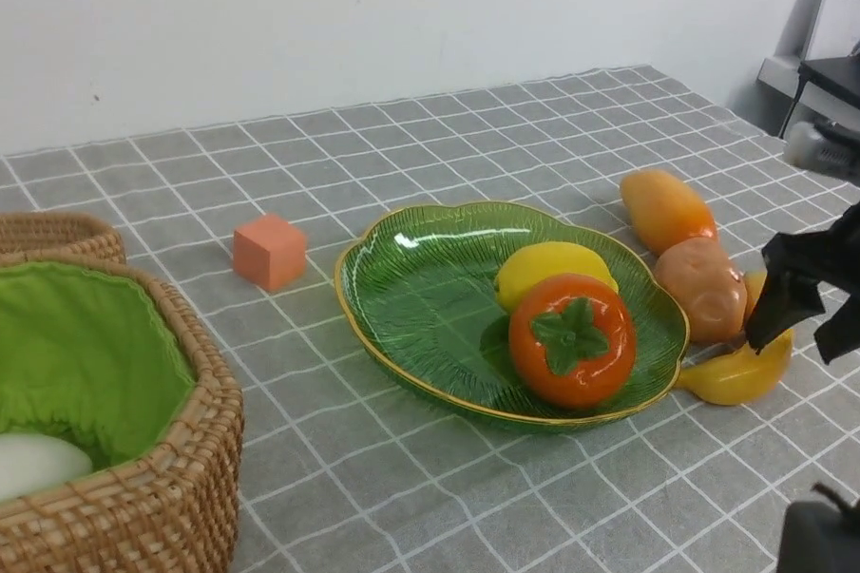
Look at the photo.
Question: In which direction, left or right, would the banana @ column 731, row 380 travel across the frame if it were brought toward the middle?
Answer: left

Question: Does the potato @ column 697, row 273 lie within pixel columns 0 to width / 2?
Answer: no

